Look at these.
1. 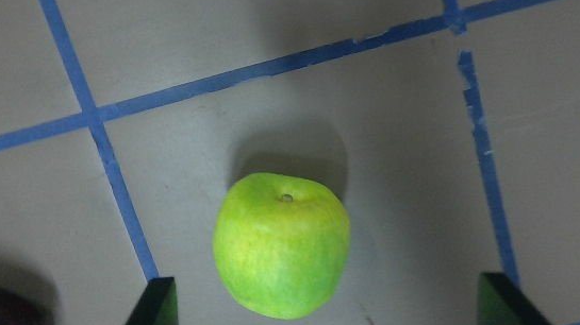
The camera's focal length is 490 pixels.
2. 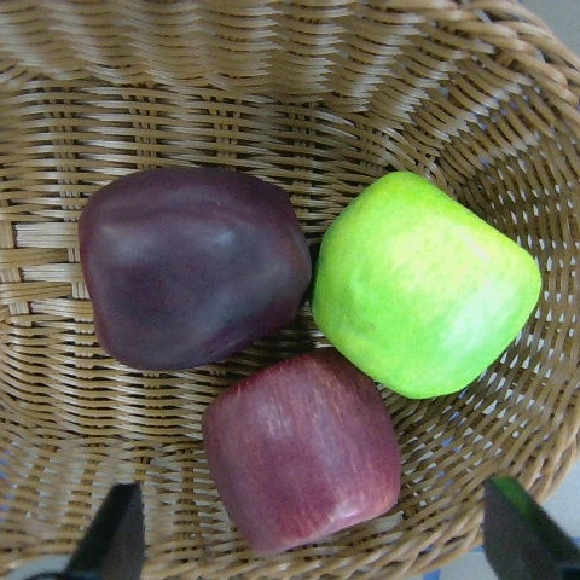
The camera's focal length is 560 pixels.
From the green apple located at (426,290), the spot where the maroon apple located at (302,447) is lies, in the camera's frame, 4.1 centimetres left, 5.7 centimetres down and 1.4 centimetres forward.
